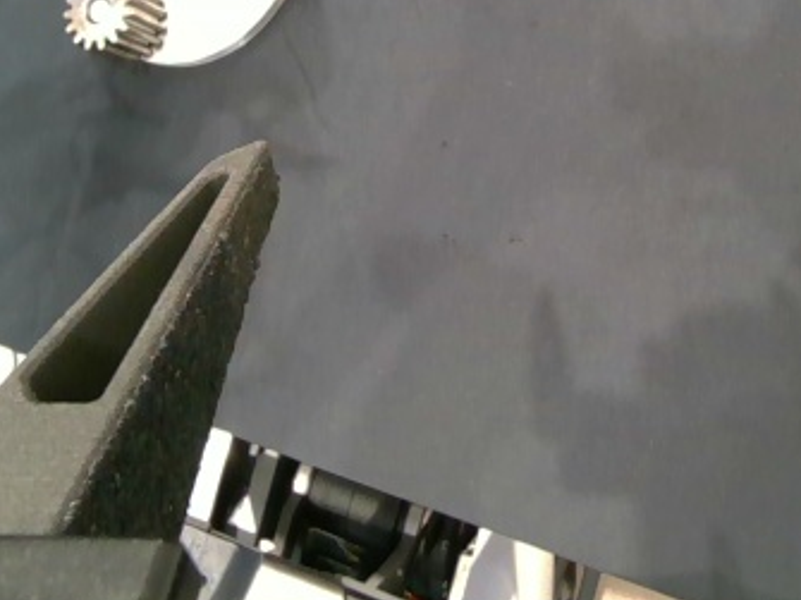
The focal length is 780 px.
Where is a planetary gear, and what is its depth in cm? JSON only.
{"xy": [118, 17], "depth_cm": 39.9}
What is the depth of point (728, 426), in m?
0.334
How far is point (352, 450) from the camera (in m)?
0.371
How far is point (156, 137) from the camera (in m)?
0.415
